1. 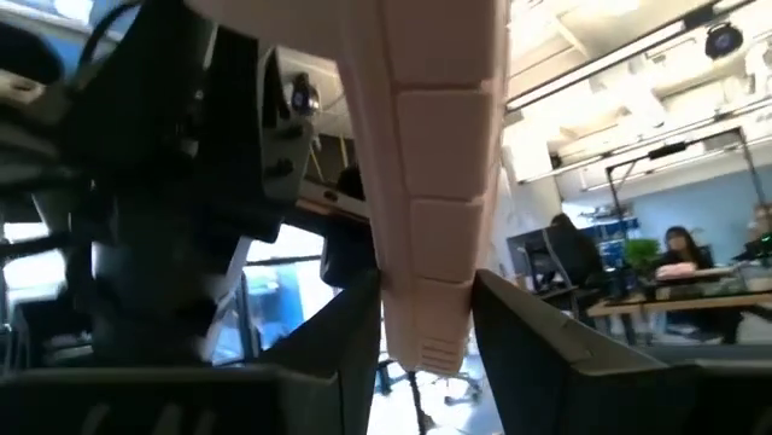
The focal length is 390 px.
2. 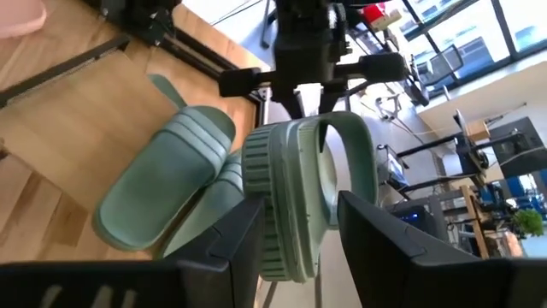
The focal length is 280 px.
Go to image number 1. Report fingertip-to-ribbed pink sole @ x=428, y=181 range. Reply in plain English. 3.7cm, roughly.
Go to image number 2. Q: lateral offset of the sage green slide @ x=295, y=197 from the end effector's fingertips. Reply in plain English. About 0.3cm to the left, I think.
